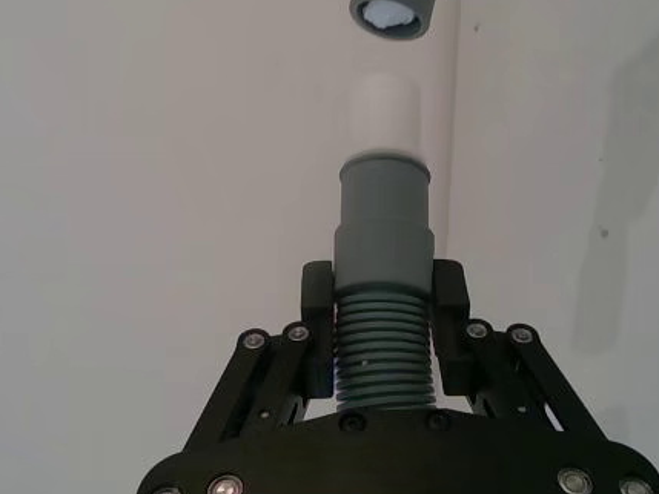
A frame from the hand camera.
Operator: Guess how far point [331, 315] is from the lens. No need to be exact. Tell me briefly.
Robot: Somewhere near 16 cm.
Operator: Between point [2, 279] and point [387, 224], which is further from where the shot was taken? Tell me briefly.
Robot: It's point [2, 279].
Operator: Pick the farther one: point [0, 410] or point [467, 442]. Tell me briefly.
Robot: My answer is point [0, 410].
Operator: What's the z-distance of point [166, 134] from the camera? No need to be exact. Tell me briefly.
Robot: Looks like 50 cm.
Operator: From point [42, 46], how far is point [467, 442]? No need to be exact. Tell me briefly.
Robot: Looks like 51 cm.
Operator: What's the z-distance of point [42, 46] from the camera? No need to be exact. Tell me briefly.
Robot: Looks like 50 cm.
